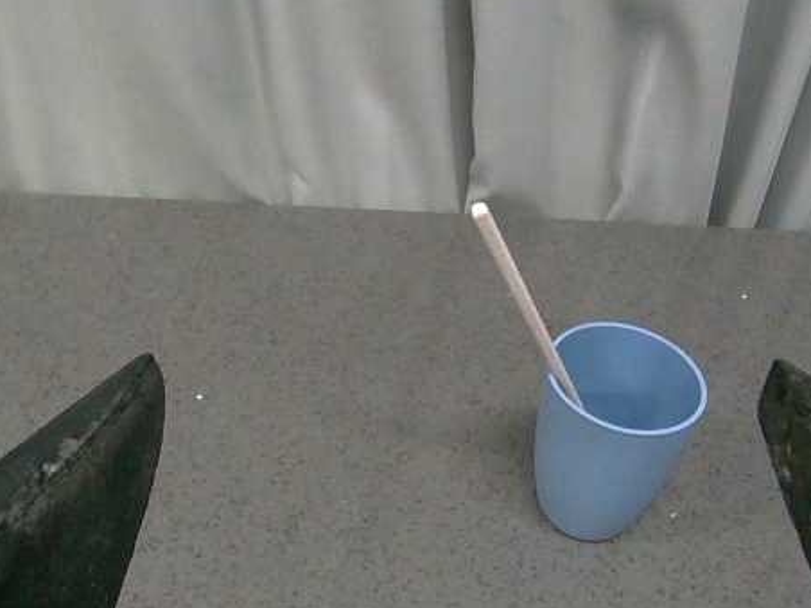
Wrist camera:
Operator: Looking at the picture, what's the actual width of the blue cup? Measure in cm. A rough figure will do. Digits only.
Robot: 7
Operator: What's the distance to the blue cup from the camera position? Measure in cm. A rough figure will do. Digits only.
Robot: 32
Operator: What is the true length of the blue cup, not its size in pixels? Measure in cm. A rough figure will do. Digits only.
Robot: 12
